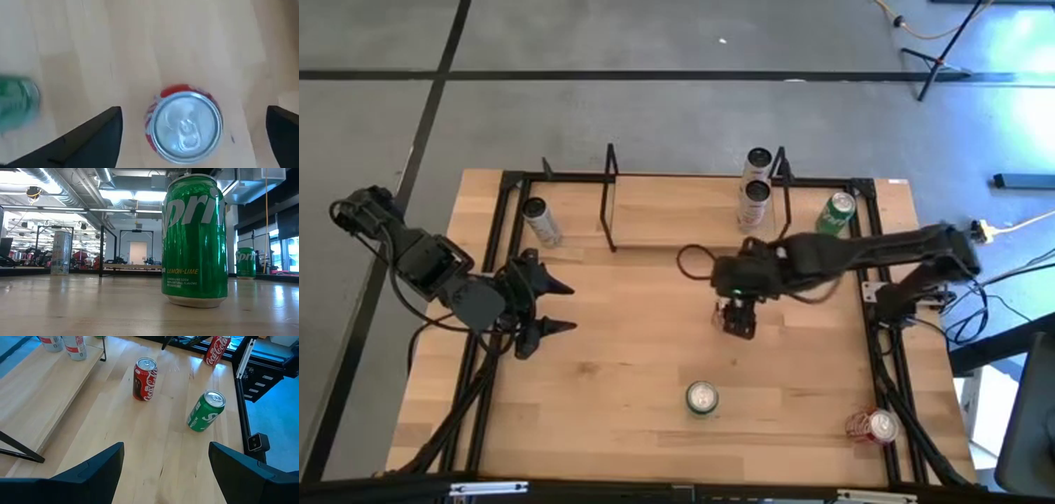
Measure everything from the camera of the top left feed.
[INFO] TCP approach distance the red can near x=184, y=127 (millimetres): 54
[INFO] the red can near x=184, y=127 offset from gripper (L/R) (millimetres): 2 to the left
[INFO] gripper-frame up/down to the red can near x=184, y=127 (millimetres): 40 down
